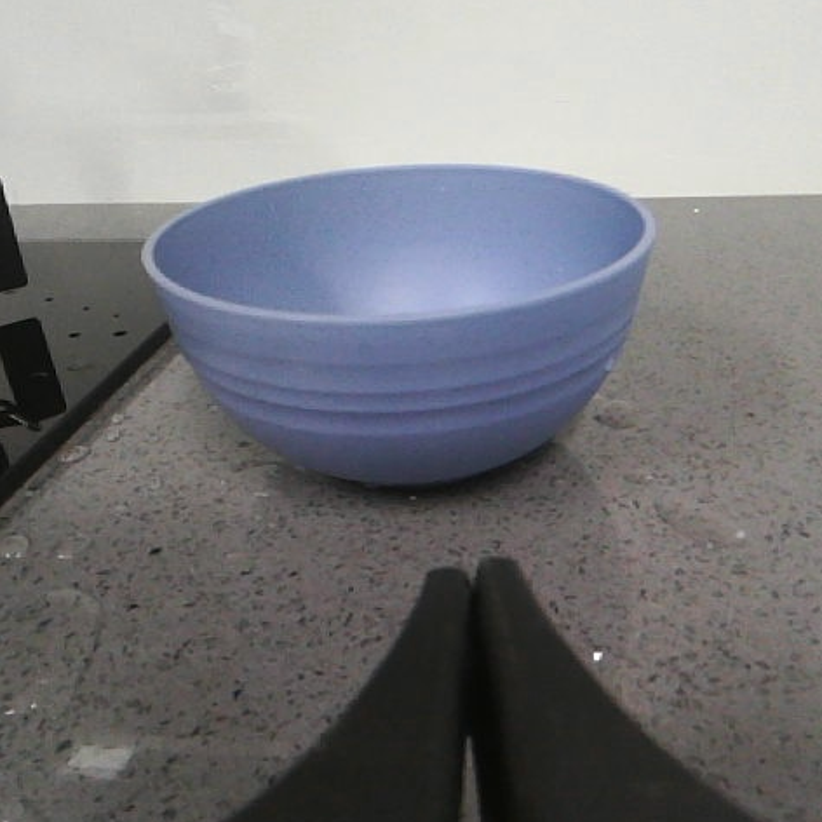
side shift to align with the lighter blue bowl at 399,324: left 17 mm
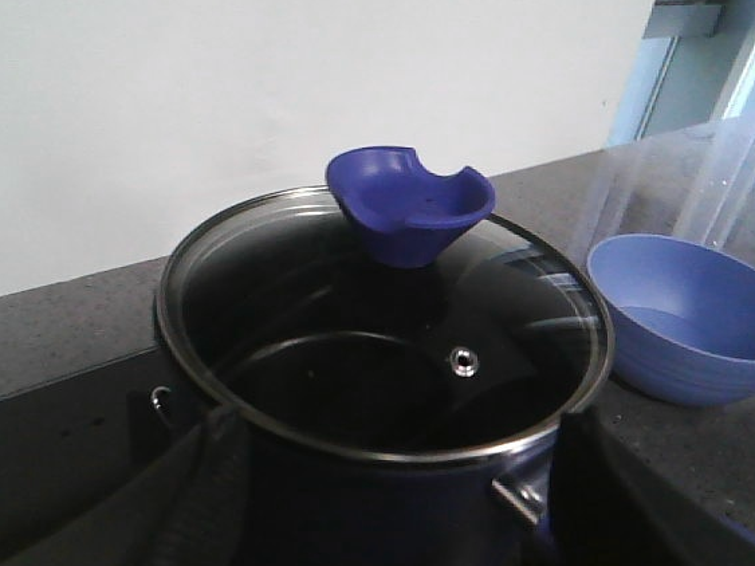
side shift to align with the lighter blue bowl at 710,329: right 233 mm
